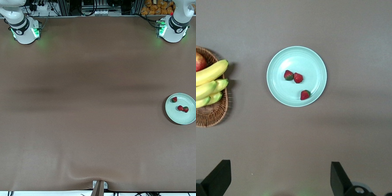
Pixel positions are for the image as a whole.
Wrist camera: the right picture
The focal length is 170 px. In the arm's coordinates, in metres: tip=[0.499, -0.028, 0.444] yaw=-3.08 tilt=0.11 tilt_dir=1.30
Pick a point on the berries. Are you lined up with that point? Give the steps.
Berries: at (288, 75)
Spot straight below the gripper: (293, 100)
Offset right in the picture ≈ -0.013 m
Offset up in the picture ≈ 0.088 m
Picture right, in the arm's axes = (cos(yaw), sin(yaw)) = (cos(-3.08), sin(-3.08)) = (-0.998, -0.062)
Picture up, in the arm's axes = (-sin(yaw), cos(yaw)) = (0.062, -0.998)
Move = offset right × picture right + offset up × picture up = -0.013 × (-0.998, -0.062) + 0.088 × (0.062, -0.998) = (0.018, -0.087) m
Target = tip + move = (0.499, -0.028) + (0.018, -0.087) = (0.517, -0.115) m
Distance to move = √(0.018² + (-0.087)²) = 0.089 m
Lined up (within 0.02 m)? 0.089 ≥ 0.02, so no
